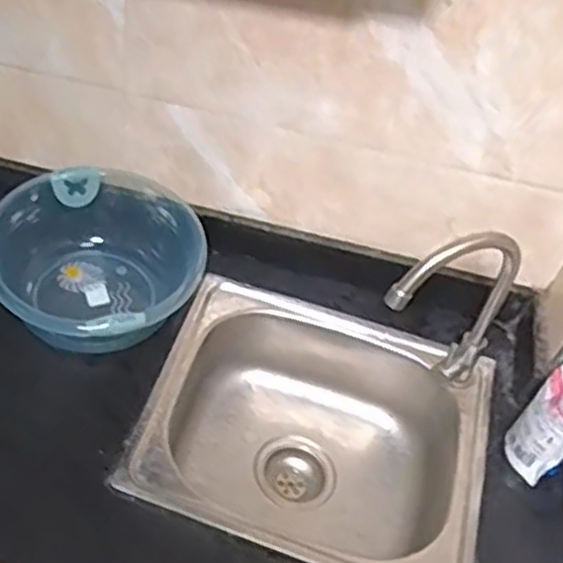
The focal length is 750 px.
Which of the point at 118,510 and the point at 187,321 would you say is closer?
the point at 118,510

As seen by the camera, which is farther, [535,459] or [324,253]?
[324,253]

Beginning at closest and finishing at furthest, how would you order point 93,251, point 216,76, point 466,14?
point 466,14 < point 216,76 < point 93,251

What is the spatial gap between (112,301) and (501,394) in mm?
535

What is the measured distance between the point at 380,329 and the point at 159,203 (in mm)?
351

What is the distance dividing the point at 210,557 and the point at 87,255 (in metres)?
0.460

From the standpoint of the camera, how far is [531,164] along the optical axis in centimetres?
97.1

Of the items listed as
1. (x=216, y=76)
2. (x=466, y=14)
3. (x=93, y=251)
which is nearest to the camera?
(x=466, y=14)

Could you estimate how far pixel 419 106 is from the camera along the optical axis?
937 millimetres

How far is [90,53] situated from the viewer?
3.126ft

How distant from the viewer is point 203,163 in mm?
1055

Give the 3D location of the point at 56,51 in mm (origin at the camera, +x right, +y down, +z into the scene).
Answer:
(-293, -300, 955)

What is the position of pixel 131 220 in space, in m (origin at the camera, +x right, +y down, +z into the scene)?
(-0.216, -0.088, 1.058)

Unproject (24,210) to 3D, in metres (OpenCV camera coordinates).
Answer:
(-0.368, -0.104, 1.034)

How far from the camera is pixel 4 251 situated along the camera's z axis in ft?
3.199

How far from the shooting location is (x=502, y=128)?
939 millimetres

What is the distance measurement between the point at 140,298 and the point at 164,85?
28.9cm

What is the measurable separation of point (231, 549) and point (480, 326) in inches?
16.07

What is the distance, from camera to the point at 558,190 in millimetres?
989

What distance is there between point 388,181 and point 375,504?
43.5cm

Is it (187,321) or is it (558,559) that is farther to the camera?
(187,321)

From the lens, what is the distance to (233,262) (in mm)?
1172

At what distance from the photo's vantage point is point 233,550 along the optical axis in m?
0.837
